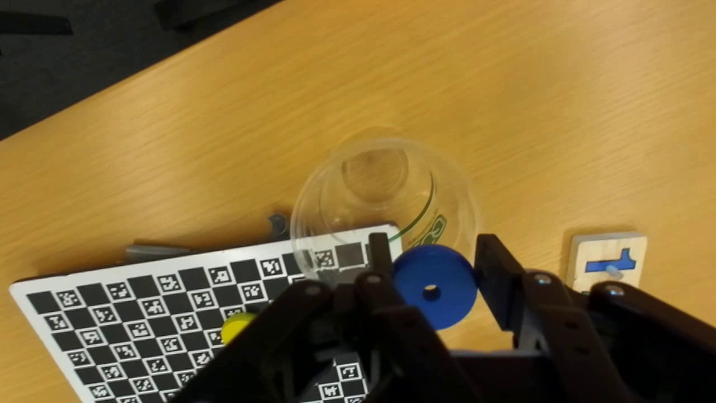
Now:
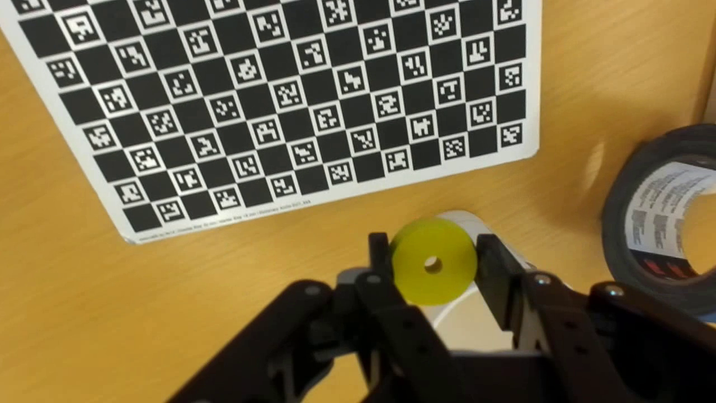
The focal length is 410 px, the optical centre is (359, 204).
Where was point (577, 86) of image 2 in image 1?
hidden
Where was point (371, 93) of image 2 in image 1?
hidden
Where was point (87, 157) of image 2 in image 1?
[88, 396]
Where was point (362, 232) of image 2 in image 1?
out of view
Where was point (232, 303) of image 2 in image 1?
out of view
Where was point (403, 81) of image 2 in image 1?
hidden
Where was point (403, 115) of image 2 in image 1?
hidden
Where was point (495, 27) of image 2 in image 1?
hidden
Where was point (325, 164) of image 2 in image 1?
out of view
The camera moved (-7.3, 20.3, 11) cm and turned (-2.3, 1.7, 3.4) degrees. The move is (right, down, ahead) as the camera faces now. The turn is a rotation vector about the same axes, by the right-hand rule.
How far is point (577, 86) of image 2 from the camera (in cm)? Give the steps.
Same point in image 1: hidden, so can't triangulate
Depth ≈ 27.4 cm
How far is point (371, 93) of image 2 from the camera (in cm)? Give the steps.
Same point in image 1: hidden, so can't triangulate
Depth ≈ 25.8 cm
